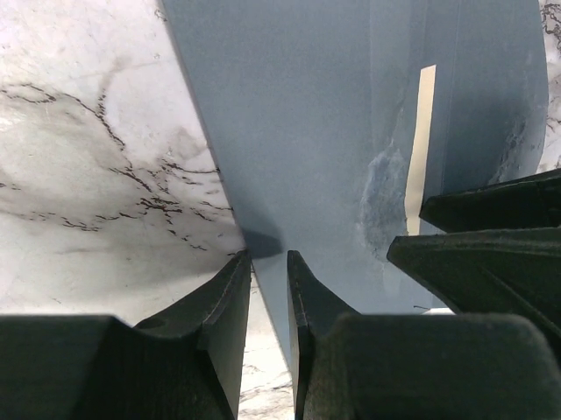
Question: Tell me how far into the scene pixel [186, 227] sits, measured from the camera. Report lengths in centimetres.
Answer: approximately 13.3 cm

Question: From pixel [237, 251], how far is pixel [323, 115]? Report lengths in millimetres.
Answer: approximately 67 mm

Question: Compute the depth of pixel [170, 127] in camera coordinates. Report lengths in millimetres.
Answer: approximately 112 mm

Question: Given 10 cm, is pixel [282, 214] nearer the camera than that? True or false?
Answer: false

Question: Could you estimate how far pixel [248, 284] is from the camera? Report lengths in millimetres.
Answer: approximately 146 mm

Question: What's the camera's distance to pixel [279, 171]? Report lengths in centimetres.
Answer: approximately 13.6 cm

